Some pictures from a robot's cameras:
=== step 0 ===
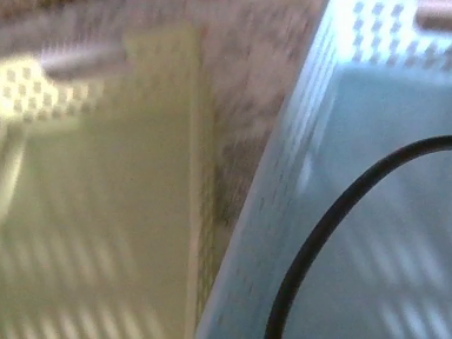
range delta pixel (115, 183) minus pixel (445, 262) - 10 cm
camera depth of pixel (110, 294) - 35 cm
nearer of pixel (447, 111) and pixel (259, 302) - Pixel (259, 302)
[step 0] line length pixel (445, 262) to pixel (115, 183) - 27 cm
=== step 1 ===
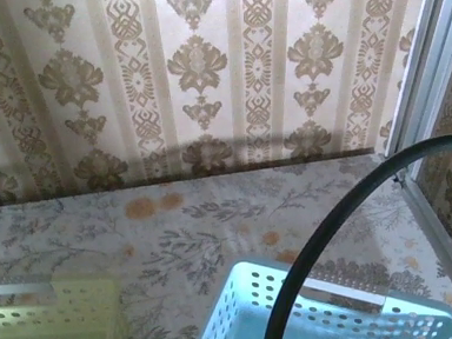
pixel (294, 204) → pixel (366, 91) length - 18 cm
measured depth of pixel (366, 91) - 60 cm
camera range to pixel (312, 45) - 55 cm
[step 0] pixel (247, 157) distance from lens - 39 cm
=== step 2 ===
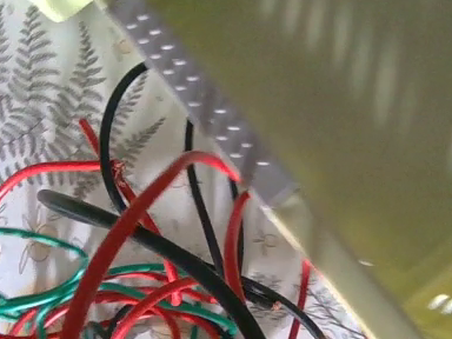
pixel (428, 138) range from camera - 20 cm
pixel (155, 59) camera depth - 14 cm
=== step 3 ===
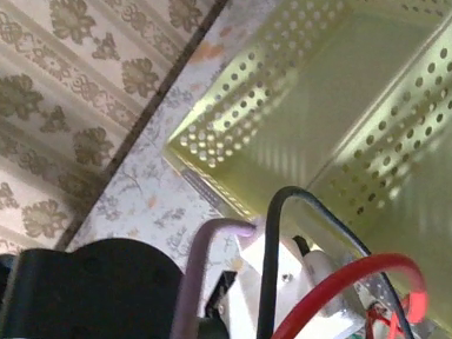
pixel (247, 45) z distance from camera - 51 cm
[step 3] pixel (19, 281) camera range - 17 cm
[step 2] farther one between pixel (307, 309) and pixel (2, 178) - Pixel (2, 178)
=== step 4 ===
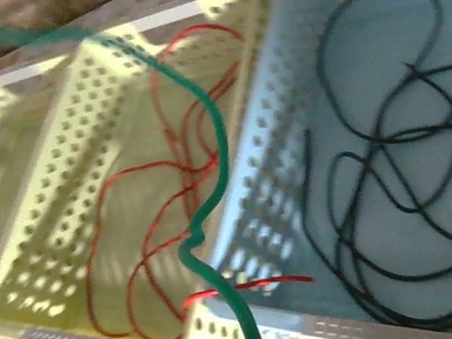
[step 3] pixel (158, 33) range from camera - 81 cm
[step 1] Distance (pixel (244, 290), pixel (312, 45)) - 29 cm
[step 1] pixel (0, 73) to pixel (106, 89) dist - 11 cm
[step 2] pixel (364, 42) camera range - 21 cm
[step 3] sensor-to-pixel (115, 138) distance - 80 cm
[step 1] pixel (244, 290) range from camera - 44 cm
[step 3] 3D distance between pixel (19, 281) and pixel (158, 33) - 69 cm
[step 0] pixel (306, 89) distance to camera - 33 cm
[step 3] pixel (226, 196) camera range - 43 cm
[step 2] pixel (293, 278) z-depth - 20 cm
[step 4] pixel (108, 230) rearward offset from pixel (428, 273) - 17 cm
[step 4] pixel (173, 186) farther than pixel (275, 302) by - 11 cm
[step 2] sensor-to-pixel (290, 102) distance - 21 cm
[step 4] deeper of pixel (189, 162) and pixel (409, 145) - Pixel (189, 162)
